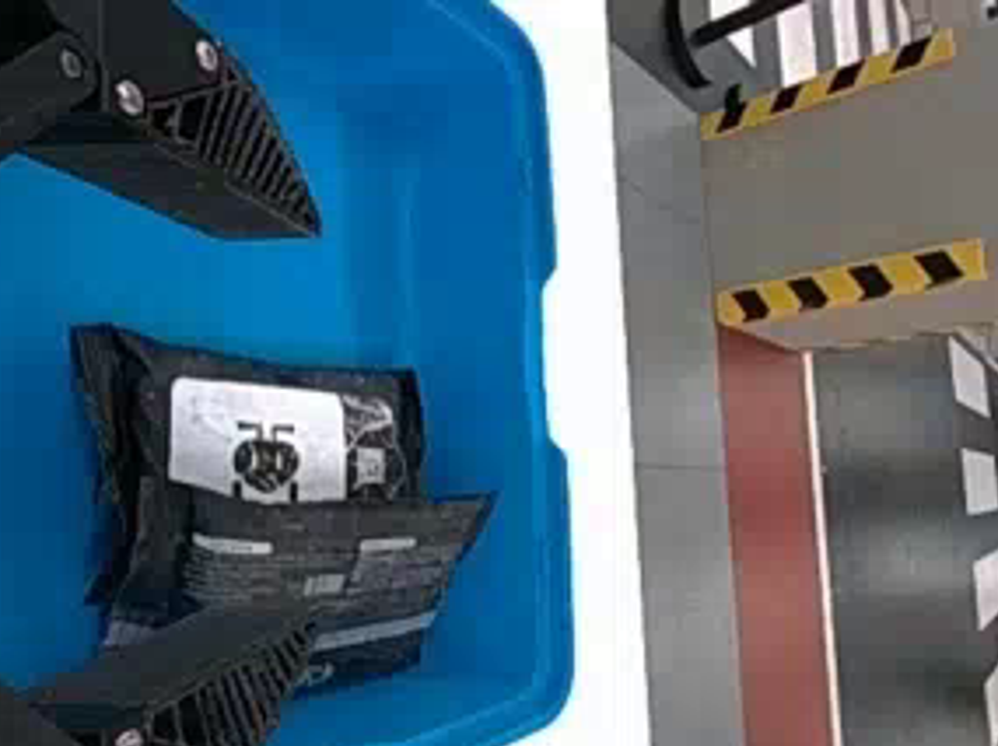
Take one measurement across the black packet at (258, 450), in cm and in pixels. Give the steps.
Real size: about 12.3 cm
Edge pixels: (102, 463), (420, 437)
Apparent size = sqrt((420 - 102)^2 + (463 - 437)^2) = 319 px
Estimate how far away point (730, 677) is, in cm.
231.4
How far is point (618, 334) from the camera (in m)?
0.554
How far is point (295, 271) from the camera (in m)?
0.333
